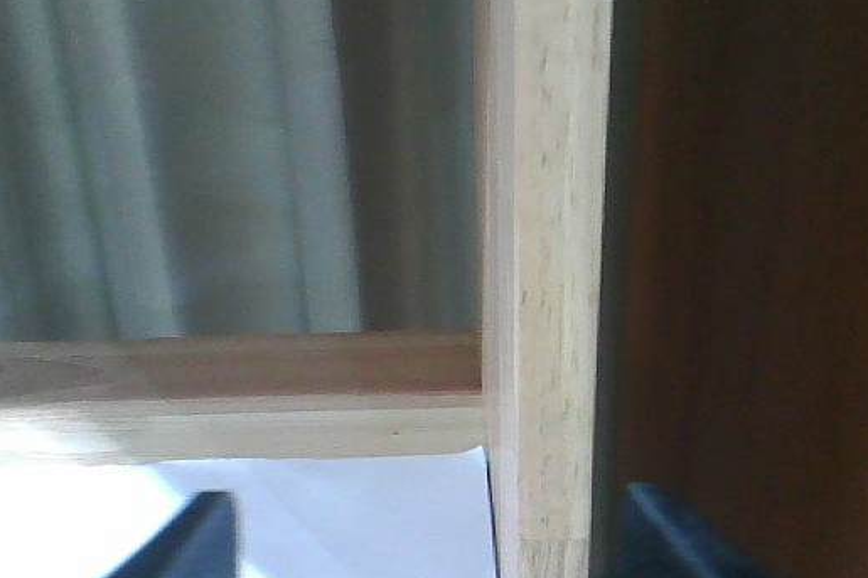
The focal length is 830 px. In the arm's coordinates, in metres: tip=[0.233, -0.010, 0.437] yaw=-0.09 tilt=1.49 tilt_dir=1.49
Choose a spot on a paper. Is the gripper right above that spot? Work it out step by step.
Paper: at (361, 535)
Going straight down, the gripper lands: below the picture
Gap right in the picture ≈ -0.027 m
Gap up in the picture ≈ 0.166 m
Picture right, in the arm's axes = (cos(yaw), sin(yaw)) = (cos(-0.09), sin(-0.09)) = (0.996, -0.090)
Picture up, in the arm's axes = (-sin(yaw), cos(yaw)) = (0.090, 0.996)
Move = gap right × picture right + gap up × picture up = -0.027 × (0.996, -0.090) + 0.166 × (0.090, 0.996) = (-0.012, 0.168) m
Goal = tip + move = (0.233, -0.010) + (-0.012, 0.168) = (0.221, 0.158) m
Distance to move = √((-0.012)² + 0.168²) = 0.168 m
Lined up (within 0.02 m)? 0.168 ≥ 0.02, so no
